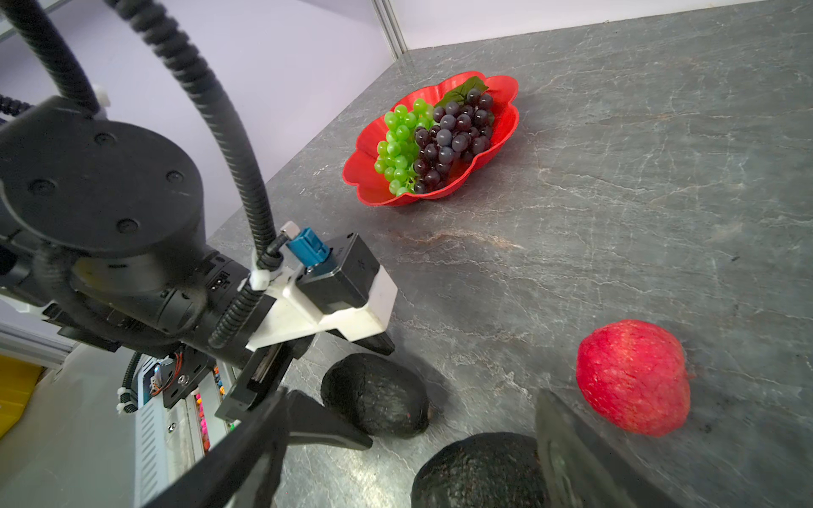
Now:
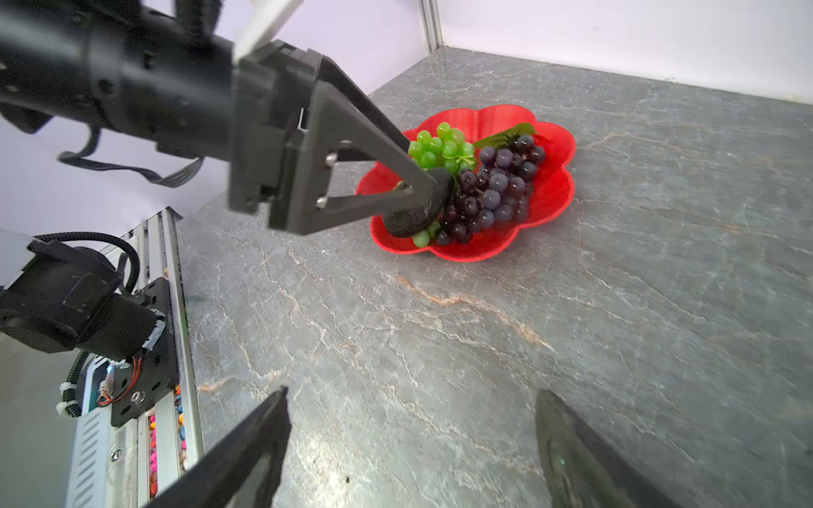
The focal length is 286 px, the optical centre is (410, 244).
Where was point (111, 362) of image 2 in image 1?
[157, 362]
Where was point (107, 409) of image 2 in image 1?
[159, 397]
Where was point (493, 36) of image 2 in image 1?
[448, 29]
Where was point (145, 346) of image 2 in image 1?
[183, 341]
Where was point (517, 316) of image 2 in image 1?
[491, 232]
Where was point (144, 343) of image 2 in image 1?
[183, 338]
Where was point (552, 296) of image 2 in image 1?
[518, 210]
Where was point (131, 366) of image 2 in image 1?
[174, 360]
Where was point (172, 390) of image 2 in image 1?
[211, 371]
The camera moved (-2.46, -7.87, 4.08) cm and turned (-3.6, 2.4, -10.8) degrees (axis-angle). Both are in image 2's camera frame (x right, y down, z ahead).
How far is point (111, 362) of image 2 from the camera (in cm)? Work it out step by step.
Match in image 1: (157, 362)
Lens distortion: small
Without the rotation = (157, 362) rotated by (3.6, -2.4, 10.8) degrees = (123, 295)
Shift in y = 295 - 362 = -67 px
Pixels from centre = 295 - 244 = 51 px
Depth = (focal length * move down - pixels from centre * move ahead) / shift = (286 * (-7.87) - 51 * 4.08) / (-67) = (-2250.82 - 208.08) / (-67) = -2458.9 / (-67) = 36.7 cm
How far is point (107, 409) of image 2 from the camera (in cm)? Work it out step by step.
Match in image 1: (159, 397)
Lens distortion: small, but non-square pixels can throw off triangulation
Depth by eye: about 32.9 cm
